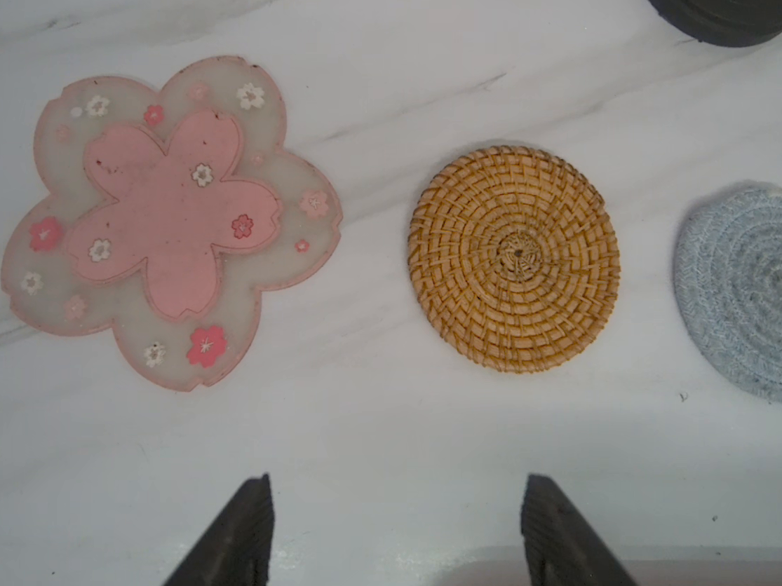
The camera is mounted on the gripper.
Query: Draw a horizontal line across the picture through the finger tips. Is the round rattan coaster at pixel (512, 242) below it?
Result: No
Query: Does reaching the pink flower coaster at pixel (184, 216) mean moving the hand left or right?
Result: Left
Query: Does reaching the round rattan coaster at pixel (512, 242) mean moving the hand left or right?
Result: Right
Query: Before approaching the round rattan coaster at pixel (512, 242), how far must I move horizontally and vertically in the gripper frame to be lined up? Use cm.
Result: Right by 5.9 cm, then down by 2.0 cm
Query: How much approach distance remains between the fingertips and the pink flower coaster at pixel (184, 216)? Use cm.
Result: Approx. 14.9 cm
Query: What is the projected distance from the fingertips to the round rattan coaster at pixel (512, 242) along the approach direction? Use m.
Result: Approx. 0.149 m
